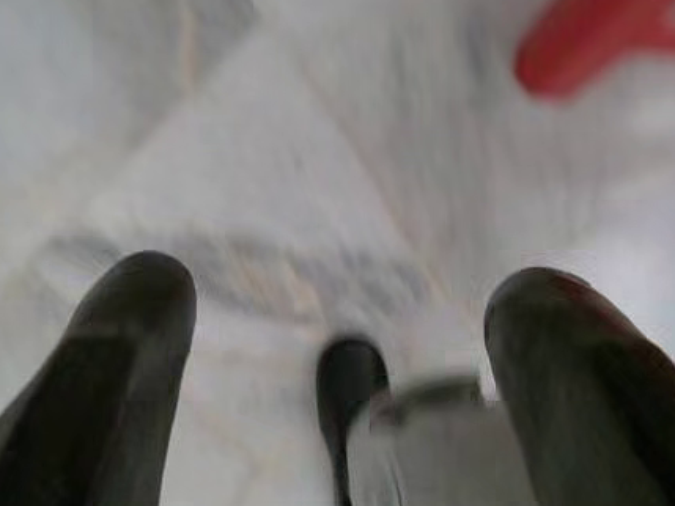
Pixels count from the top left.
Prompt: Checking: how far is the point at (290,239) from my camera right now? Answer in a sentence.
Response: I'd say 65.5 cm.

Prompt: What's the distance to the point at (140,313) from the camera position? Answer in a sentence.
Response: The camera is 8.1 cm from the point at (140,313).

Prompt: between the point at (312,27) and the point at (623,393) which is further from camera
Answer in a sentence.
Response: My answer is the point at (312,27).

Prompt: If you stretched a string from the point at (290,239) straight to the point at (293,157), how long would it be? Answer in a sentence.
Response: The distance is about 8.7 cm.

